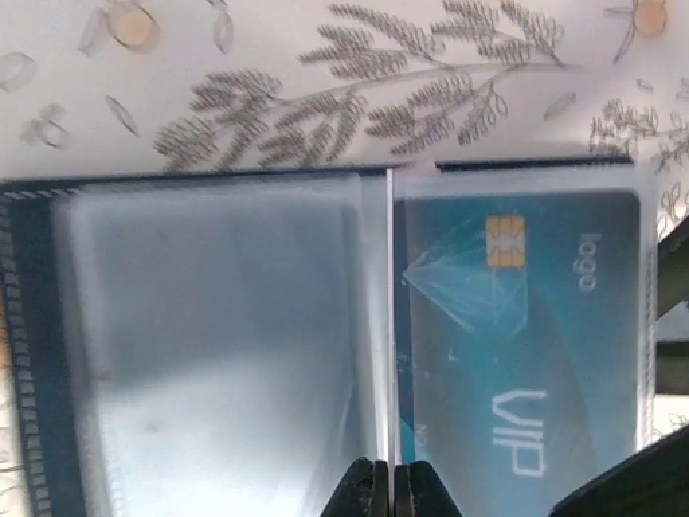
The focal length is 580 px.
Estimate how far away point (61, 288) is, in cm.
11.9
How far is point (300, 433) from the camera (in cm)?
13.7
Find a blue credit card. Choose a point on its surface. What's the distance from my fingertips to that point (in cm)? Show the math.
Where the fingertips would meet: pixel (393, 492), depth ≈ 9.5 cm
Blue credit card: pixel (520, 304), depth ≈ 12.6 cm
Ahead = object depth − fingertip depth = 12.6 − 9.5 = 3.1 cm
Right of the fingertips ≈ 2.8 cm
Down from the fingertips ≈ -3.0 cm
Straight-line distance = √(ahead² + right² + down²) = √(3.1² + 2.8² + (-3.0)²) = 5.1 cm
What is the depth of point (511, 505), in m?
0.134
